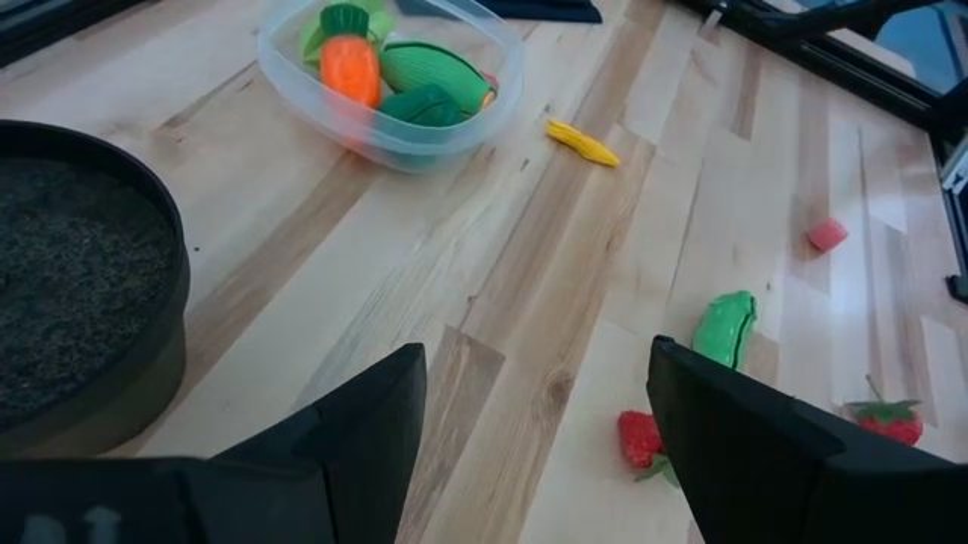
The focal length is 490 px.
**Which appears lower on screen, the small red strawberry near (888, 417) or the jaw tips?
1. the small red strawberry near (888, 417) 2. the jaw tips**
1.

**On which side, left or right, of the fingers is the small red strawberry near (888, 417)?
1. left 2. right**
2.

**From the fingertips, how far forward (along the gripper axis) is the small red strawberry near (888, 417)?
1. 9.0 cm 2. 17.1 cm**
2.

